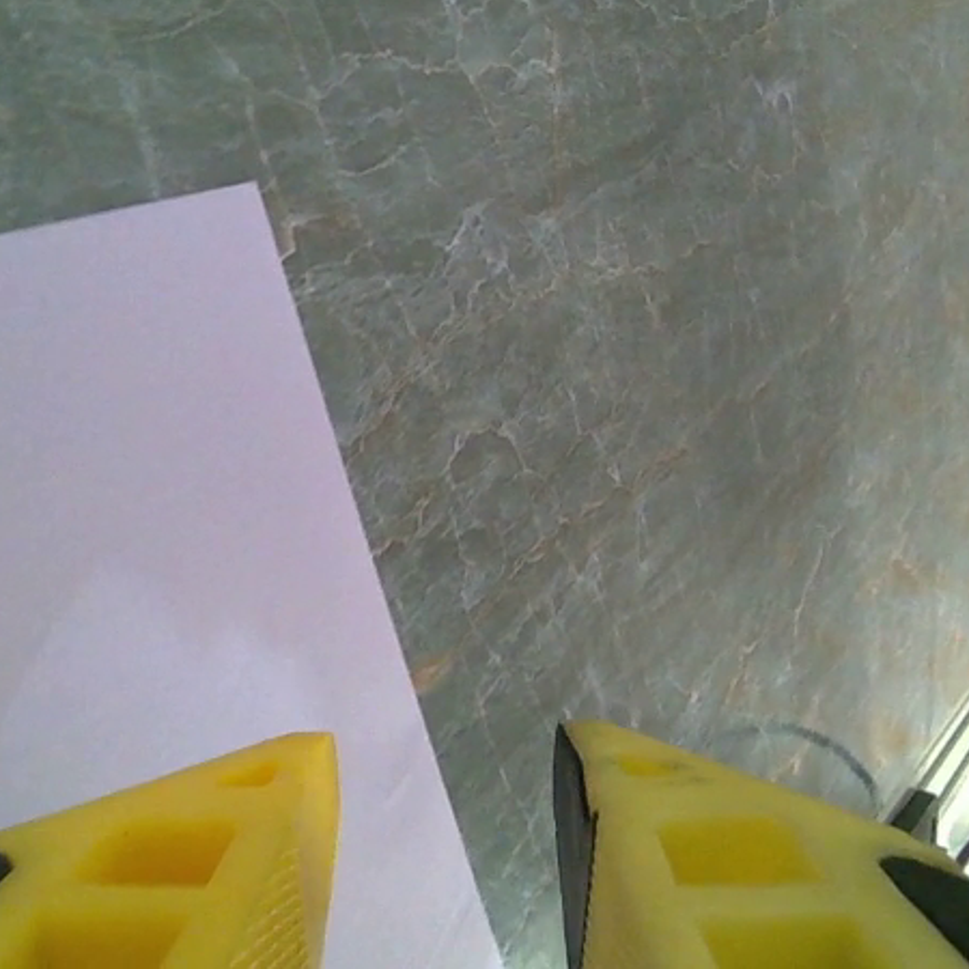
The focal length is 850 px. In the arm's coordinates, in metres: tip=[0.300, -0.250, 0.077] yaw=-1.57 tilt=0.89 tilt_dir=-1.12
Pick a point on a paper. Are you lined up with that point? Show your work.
Paper: at (65, 569)
Spot straight below the gripper: (155, 644)
Gap right in the picture ≈ -0.014 m
Gap up in the picture ≈ 0.015 m
Picture right, in the arm's axes = (cos(yaw), sin(yaw)) = (cos(-1.57), sin(-1.57)) = (0.001, -1.000)
Picture up, in the arm's axes = (-sin(yaw), cos(yaw)) = (1.000, 0.001)
Move = gap right * picture right + gap up * picture up = -0.014 * (0.001, -1.000) + 0.015 * (1.000, 0.001) = (0.015, 0.014) m
Target = tip + move = (0.300, -0.250) + (0.015, 0.014) = (0.315, -0.236) m
Length of the move = sqrt(0.015^2 + 0.014^2) = 0.021 m
Lined up (within 0.02 m)? 0.021 >= 0.02, so no
